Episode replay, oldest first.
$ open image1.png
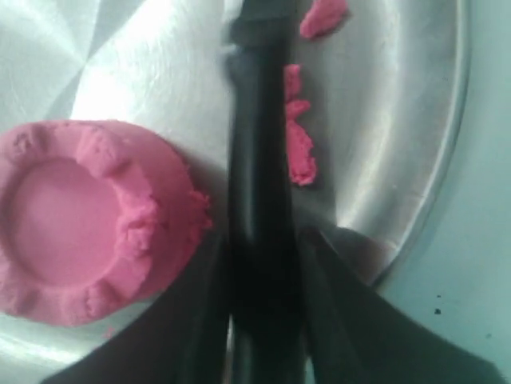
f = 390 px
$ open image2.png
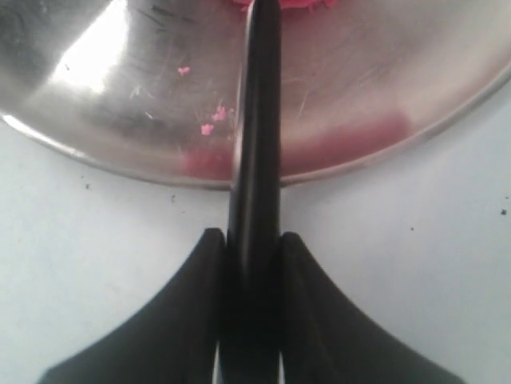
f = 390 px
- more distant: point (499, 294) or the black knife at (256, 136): point (499, 294)
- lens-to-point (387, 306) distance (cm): 14
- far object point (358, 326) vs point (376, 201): point (376, 201)
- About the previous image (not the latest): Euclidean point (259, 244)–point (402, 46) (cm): 8
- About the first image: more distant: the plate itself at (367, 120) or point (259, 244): plate itself at (367, 120)
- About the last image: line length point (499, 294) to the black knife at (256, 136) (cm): 10
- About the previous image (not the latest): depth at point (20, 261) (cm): 11
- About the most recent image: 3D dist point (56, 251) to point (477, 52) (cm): 17
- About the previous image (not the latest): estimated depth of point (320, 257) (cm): 9
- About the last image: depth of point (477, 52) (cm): 14
